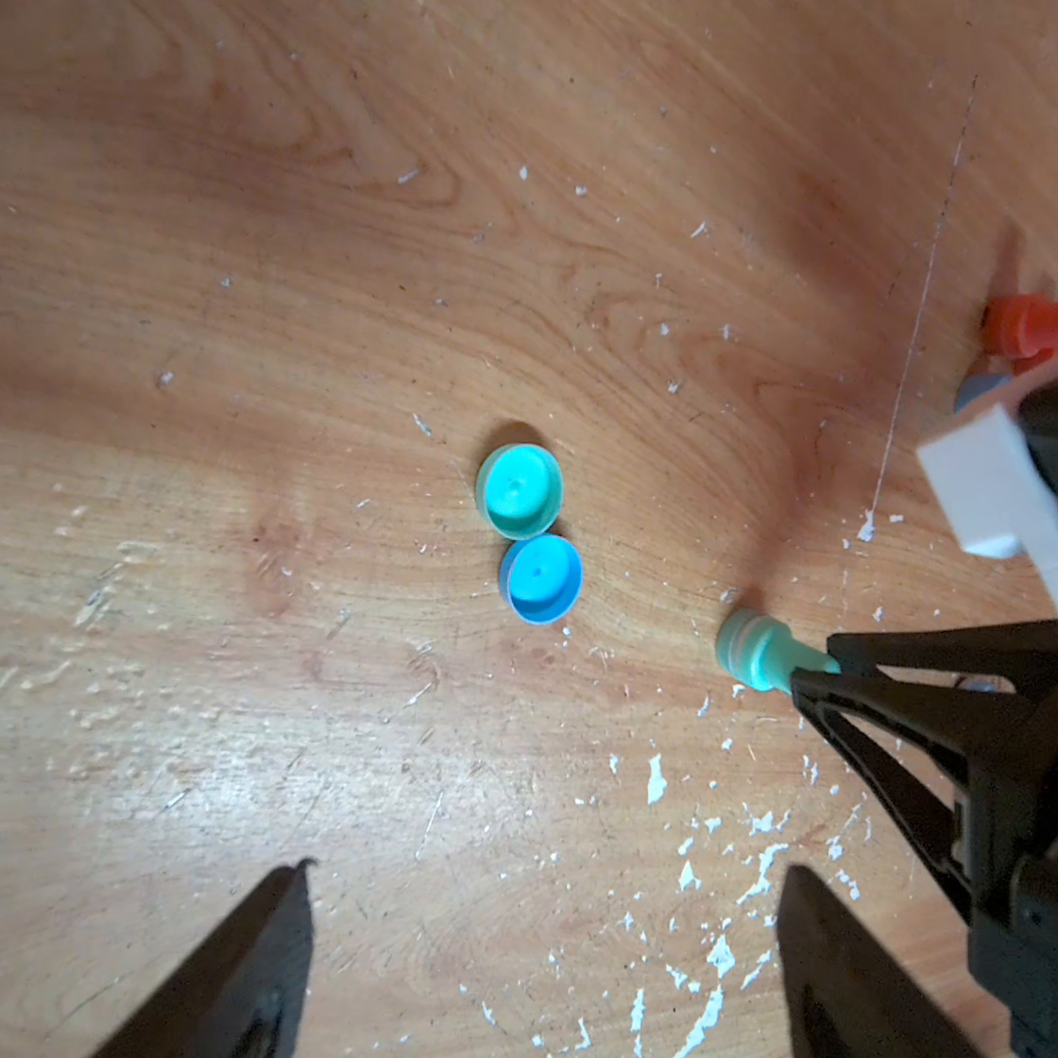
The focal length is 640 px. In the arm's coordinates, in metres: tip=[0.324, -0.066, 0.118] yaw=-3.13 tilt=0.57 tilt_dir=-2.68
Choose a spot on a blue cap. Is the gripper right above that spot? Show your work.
Blue cap: pixel (543, 570)
Where the gripper would land: (360, 656)
Offset right in the image: about 0.058 m
Offset up in the image: about 0.015 m
Image right, in the arm's axes = (cos(yaw), sin(yaw)) = (cos(-3.13), sin(-3.13)) = (-1.000, -0.012)
Image up, in the arm's axes = (-sin(yaw), cos(yaw)) = (0.012, -1.000)
Move = offset right * image right + offset up * image up = 0.058 * (-1.000, -0.012) + 0.015 * (0.012, -1.000) = (-0.058, -0.016) m
New position = tip + move = (0.324, -0.066) + (-0.058, -0.016) = (0.266, -0.082) m
Length of the move = sqrt((-0.058)^2 + (-0.016)^2) = 0.060 m
Lined up (within 0.02 m)? 0.060 >= 0.02, so no
